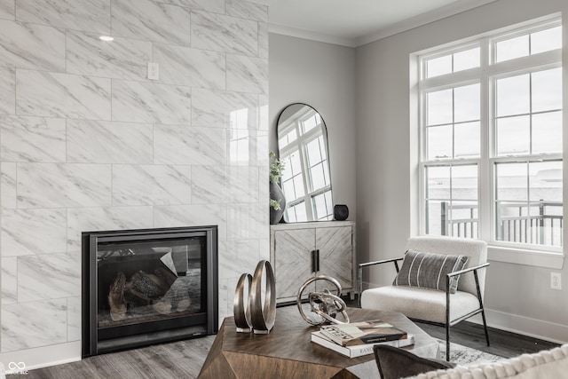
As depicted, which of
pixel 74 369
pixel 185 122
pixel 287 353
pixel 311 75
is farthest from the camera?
pixel 311 75

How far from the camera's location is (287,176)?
495cm

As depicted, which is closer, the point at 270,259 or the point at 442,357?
the point at 442,357

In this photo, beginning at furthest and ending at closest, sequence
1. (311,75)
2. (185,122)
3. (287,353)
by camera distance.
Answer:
(311,75) → (185,122) → (287,353)

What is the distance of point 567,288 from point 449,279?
43.1 inches

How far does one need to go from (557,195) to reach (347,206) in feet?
6.93

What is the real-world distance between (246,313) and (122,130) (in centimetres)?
177

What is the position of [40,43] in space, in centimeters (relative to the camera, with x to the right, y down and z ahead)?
(-158, -95, 326)

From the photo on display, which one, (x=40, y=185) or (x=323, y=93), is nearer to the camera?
(x=40, y=185)

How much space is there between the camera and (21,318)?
319 cm

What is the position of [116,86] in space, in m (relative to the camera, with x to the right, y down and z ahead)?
(-1.18, -0.72, 3.53)

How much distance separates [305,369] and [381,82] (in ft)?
12.0

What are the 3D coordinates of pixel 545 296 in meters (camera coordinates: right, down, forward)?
(1.93, 0.79, 3.70)

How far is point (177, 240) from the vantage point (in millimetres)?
3734

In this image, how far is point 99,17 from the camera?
11.3 ft

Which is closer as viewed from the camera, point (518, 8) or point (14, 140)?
point (14, 140)

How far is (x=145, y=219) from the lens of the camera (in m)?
3.63

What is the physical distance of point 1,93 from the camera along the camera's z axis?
3.14 m

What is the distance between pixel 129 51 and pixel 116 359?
6.95 ft

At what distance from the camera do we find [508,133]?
13.3 feet

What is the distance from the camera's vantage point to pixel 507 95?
404 centimetres

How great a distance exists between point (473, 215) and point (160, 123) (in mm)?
2712

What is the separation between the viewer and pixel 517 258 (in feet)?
12.7
